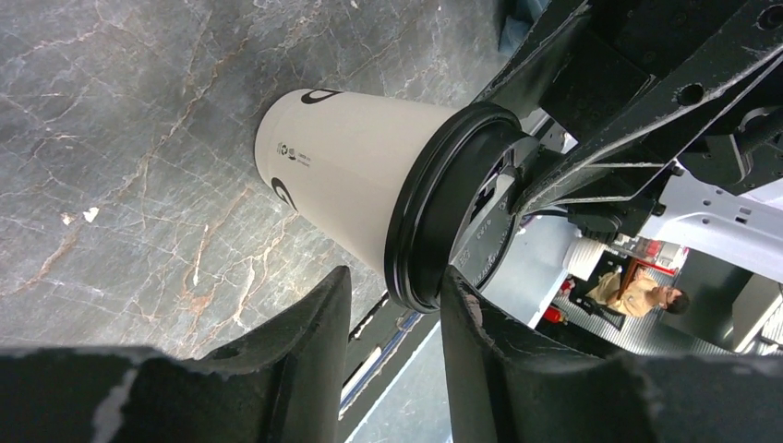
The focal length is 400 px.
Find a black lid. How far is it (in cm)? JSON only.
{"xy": [452, 225], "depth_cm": 13.3}
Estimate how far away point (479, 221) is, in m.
0.151
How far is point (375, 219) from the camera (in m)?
0.144
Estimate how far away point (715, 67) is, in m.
0.149
